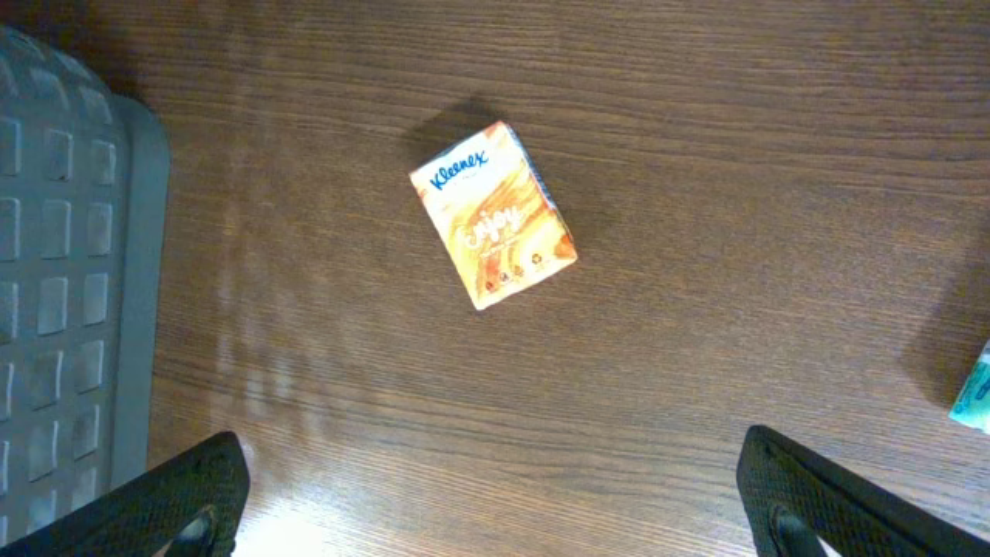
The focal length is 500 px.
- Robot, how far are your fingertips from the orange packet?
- Distance from the fingertips to the orange packet: 15.8 centimeters.
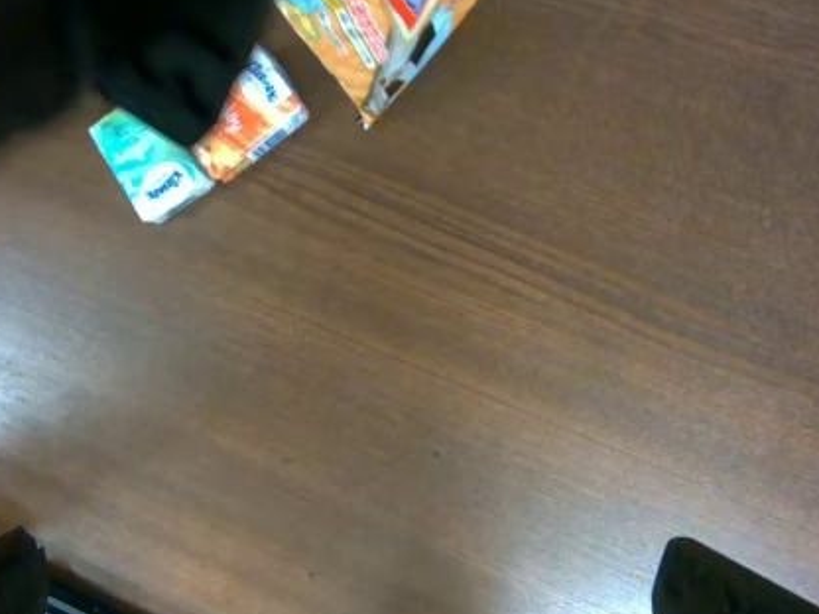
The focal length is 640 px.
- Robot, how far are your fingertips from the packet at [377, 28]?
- Distance from the fingertips to the packet at [377, 28]: 36.2 centimeters.
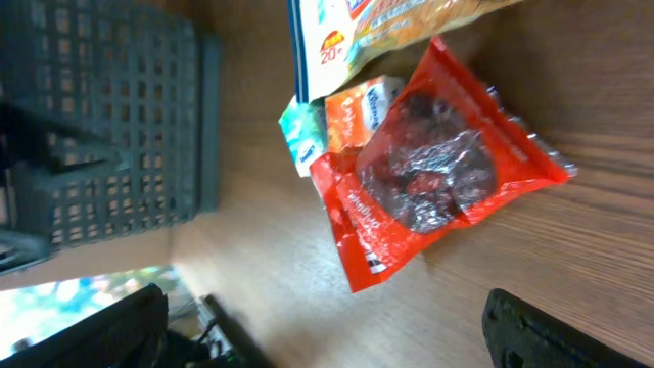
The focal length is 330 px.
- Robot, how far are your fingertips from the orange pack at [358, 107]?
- Distance from the fingertips to the orange pack at [358, 107]: 19.7 centimeters.
